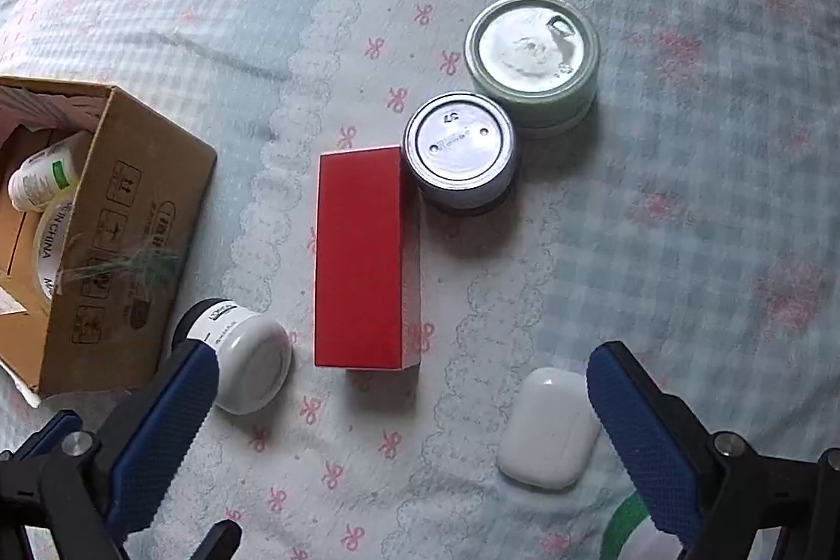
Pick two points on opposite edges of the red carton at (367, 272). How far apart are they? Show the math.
True size ~ 10.2 cm
Edge pixels: (367, 149), (367, 369)
Size in pixels = 369 - 149 = 220 px
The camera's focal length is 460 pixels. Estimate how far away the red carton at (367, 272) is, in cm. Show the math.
Distance = focal length * true size / size in pixels = 460 * 10.2 / 220 = 21.3 cm
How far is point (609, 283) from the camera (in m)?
0.209
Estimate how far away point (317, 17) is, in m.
0.290
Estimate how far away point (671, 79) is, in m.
0.221
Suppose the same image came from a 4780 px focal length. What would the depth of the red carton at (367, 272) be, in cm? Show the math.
Distance = focal length * true size / size in pixels = 4780 * 10.2 / 220 = 221.6 cm
